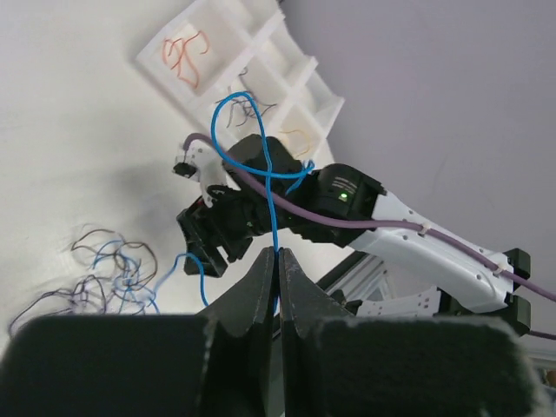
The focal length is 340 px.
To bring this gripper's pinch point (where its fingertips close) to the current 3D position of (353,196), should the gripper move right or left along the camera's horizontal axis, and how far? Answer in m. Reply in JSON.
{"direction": "right", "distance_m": 0.077}

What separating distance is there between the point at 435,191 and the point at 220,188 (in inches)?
22.99

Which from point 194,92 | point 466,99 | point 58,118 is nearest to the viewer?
point 58,118

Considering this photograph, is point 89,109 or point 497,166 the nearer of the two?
point 89,109

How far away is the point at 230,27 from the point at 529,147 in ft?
2.008

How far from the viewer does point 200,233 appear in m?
0.428

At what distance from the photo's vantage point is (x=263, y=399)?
6.8cm

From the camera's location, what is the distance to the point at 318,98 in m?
0.846

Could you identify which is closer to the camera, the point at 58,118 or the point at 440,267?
the point at 440,267

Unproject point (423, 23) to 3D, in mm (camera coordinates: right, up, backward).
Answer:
(294, 390, -692)

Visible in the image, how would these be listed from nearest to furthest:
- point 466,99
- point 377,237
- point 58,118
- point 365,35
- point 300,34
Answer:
point 377,237, point 58,118, point 466,99, point 365,35, point 300,34

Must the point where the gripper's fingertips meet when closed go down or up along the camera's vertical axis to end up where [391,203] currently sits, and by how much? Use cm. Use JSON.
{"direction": "up", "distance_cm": 2.8}

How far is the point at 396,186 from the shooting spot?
85.4cm

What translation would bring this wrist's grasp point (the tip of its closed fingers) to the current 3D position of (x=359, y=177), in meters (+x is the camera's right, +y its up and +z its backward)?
(0.087, 0.056, -0.218)

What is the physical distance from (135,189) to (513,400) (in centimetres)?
56.1

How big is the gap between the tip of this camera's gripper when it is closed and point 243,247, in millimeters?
322

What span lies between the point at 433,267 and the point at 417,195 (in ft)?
1.646

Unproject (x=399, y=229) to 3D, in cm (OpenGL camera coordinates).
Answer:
(12.4, -1.7, -35.6)

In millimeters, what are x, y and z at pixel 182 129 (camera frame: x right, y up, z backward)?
(-172, 148, -601)

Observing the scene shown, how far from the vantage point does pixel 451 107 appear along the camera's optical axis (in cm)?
71.4

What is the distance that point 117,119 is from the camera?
1.730ft

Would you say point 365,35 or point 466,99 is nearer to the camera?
point 466,99

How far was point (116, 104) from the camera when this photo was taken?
529mm

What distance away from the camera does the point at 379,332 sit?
0.032 m

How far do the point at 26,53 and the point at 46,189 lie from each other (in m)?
0.188

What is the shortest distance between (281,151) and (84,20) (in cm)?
40.2

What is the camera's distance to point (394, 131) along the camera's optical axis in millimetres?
809
